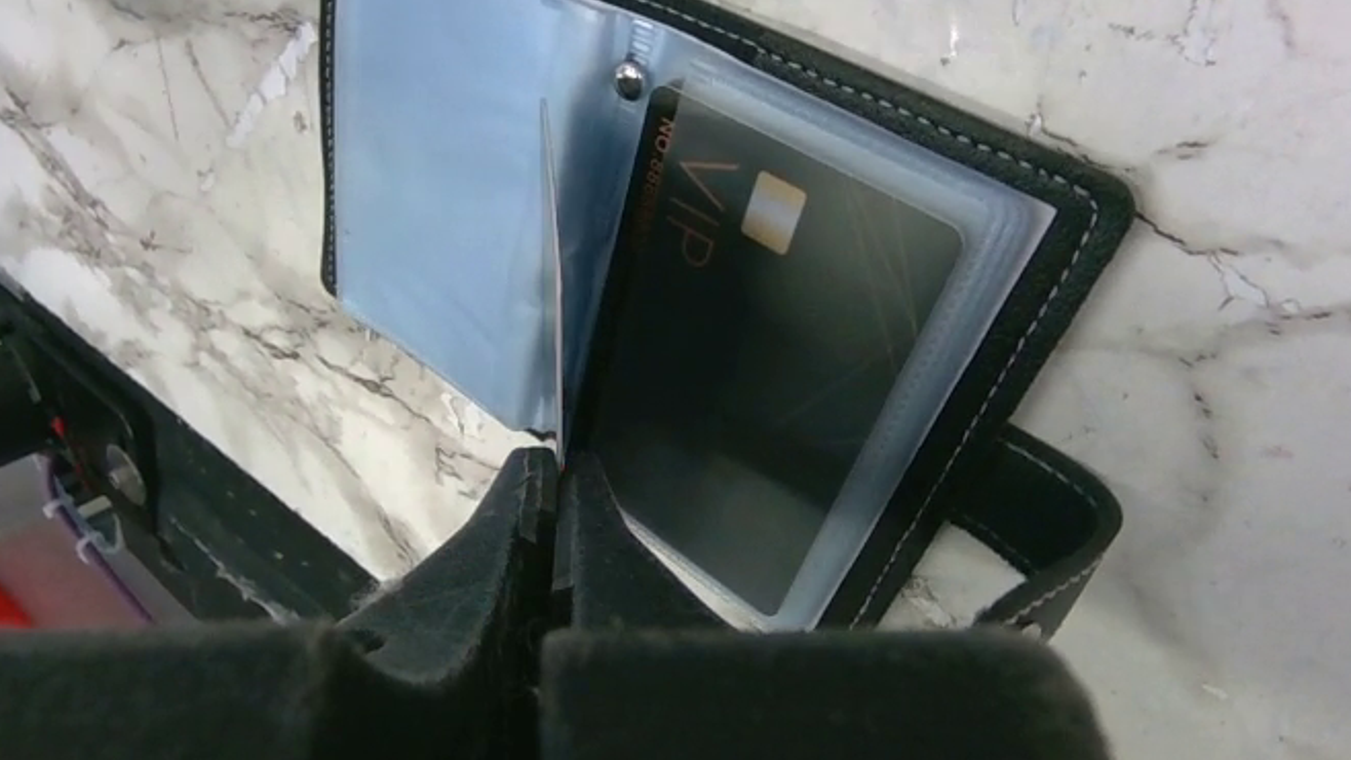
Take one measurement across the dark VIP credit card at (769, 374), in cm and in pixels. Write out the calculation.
Actual size ≈ 5.2 cm
Edge pixels: (606, 294), (873, 426)
Size in pixels = √((873 - 606)² + (426 - 294)²) = 298 px
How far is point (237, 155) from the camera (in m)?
0.25
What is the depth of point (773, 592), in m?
0.17
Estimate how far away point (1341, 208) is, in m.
0.10
